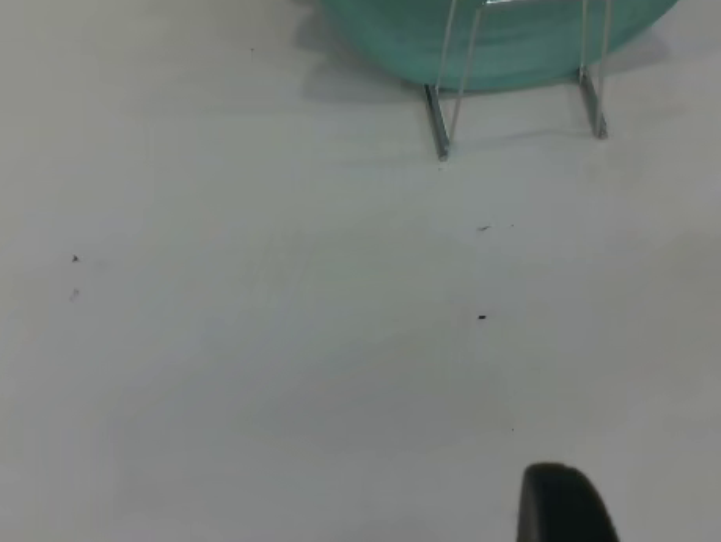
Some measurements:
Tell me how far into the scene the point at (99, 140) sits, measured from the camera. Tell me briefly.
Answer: Relative to the camera, the point at (99, 140) sits at a depth of 53.6 cm.
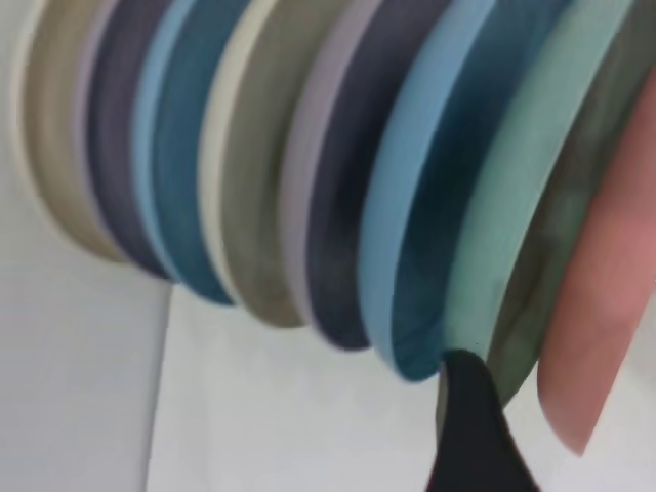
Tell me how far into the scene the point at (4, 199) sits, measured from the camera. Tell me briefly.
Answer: Relative to the camera, the point at (4, 199) sits at a depth of 40.4 cm.
